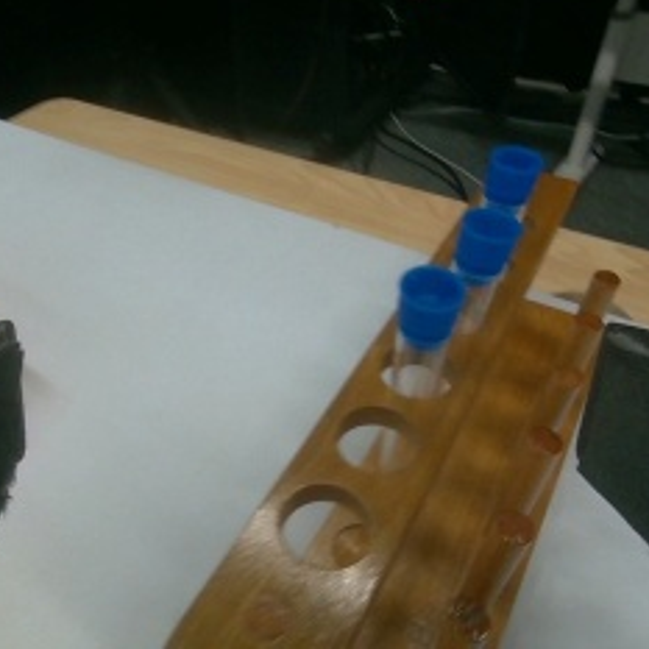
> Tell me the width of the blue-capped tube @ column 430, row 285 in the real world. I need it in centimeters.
roughly 1.2 centimeters
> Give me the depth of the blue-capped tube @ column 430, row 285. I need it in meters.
roughly 0.156 meters
